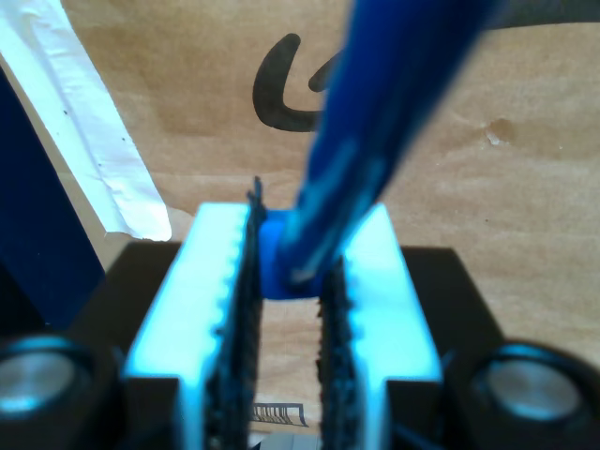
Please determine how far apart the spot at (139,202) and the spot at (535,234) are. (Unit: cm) 21.7
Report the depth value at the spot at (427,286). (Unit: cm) 8.5
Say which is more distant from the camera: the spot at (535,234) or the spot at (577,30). spot at (535,234)
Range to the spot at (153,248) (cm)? 9.5
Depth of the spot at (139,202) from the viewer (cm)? 32.8
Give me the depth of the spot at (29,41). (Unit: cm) 26.6
